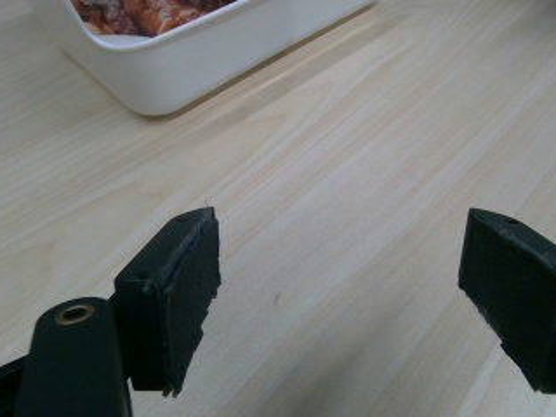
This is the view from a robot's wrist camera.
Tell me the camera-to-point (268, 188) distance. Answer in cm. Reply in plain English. That's 19.1 centimeters.
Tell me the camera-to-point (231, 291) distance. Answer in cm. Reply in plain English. That's 16.1 centimeters.
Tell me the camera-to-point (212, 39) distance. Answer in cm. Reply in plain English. That's 19.8 centimeters.
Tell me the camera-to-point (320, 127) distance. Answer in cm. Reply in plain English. That's 21.3 centimeters.
